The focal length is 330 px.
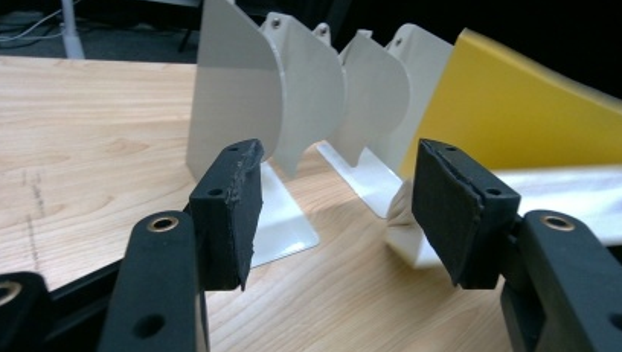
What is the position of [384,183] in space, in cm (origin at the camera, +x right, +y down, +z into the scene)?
(9.4, 1.0, 42.1)

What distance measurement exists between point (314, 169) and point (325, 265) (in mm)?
135

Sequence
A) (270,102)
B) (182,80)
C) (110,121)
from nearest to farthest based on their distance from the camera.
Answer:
(270,102) < (110,121) < (182,80)

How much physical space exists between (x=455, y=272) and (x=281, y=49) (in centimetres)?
27.3

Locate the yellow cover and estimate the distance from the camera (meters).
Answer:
[519,121], 0.275 meters

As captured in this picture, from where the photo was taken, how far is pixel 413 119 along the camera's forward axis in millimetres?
409

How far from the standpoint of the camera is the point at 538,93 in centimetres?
26.1

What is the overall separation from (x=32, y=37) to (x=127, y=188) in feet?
5.962

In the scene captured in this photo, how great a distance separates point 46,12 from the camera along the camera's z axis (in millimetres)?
1735

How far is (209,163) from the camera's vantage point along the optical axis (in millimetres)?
292

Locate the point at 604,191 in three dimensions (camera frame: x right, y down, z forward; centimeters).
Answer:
(19.0, 1.0, 21.0)

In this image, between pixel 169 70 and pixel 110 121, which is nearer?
pixel 110 121

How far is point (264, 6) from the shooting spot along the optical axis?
1.699m

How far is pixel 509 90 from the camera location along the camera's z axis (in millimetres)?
273

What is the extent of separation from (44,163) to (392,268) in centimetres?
32.1

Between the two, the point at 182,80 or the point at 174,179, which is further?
the point at 182,80

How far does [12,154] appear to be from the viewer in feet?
0.905

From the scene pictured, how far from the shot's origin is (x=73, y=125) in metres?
0.323
